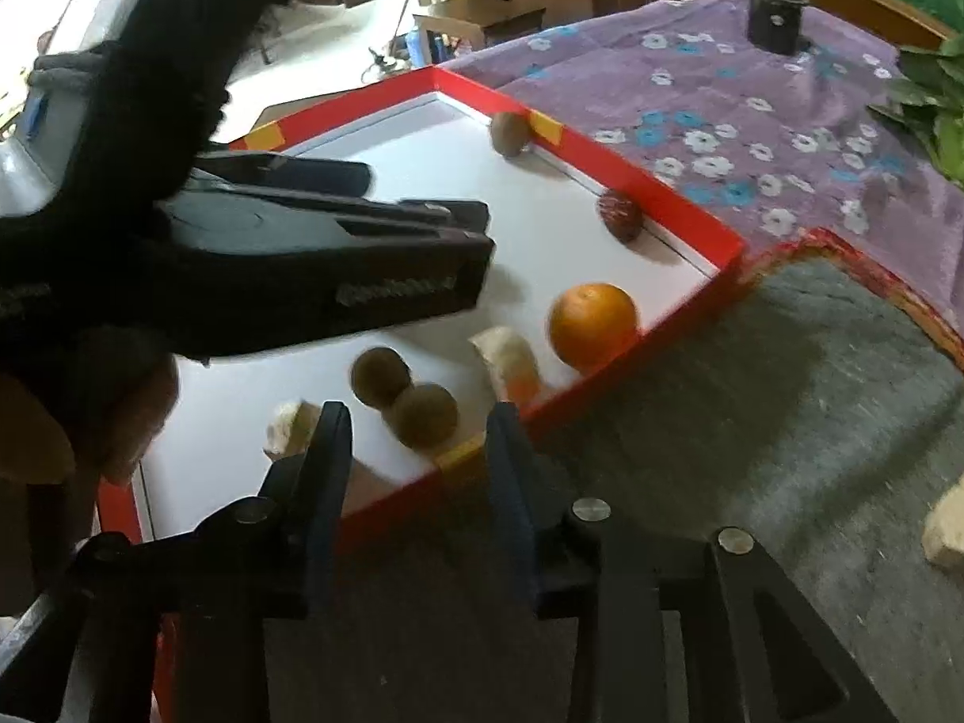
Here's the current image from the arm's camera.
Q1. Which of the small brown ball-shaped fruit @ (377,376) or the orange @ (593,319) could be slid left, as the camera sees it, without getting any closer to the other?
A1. The small brown ball-shaped fruit

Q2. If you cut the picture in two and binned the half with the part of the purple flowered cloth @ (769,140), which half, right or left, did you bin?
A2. Right

